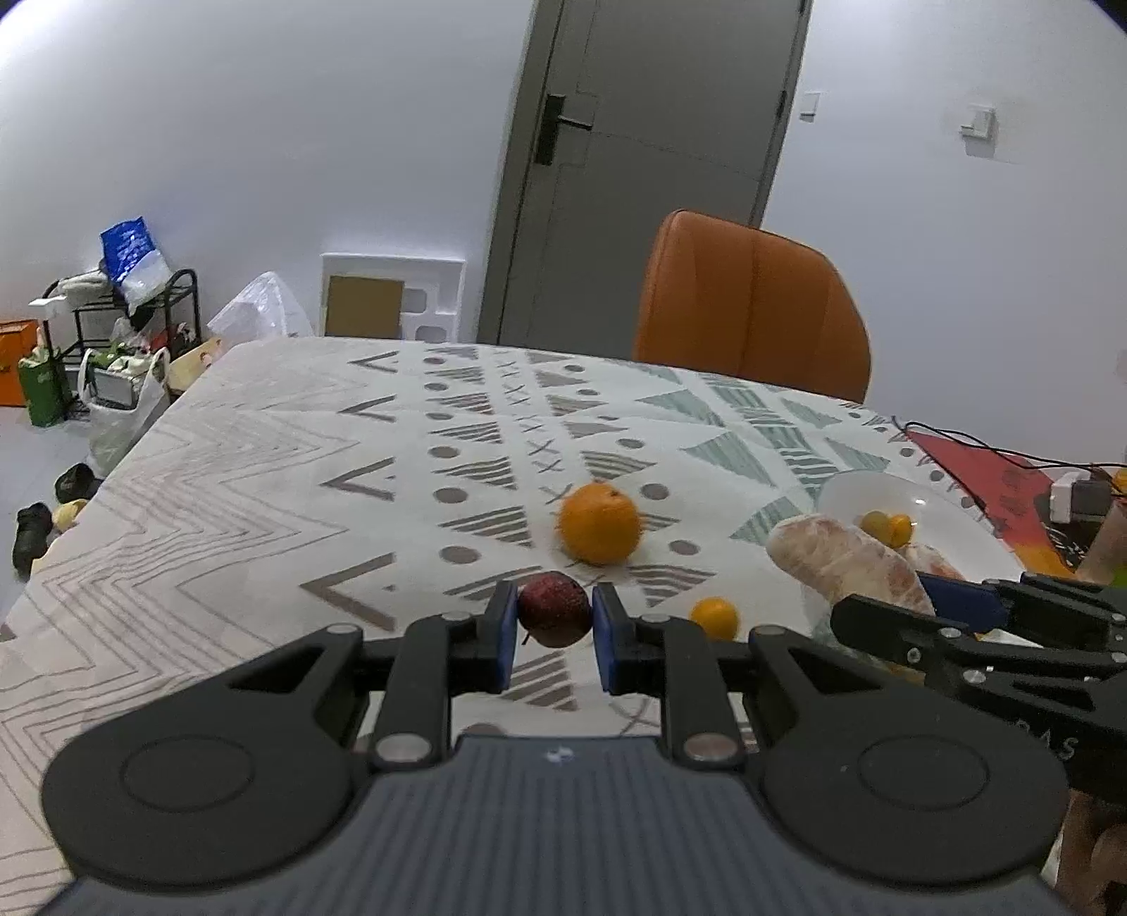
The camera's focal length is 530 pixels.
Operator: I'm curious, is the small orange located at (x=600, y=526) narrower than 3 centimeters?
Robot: no
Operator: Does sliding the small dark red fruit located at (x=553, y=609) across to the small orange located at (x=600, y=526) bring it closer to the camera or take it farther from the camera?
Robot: farther
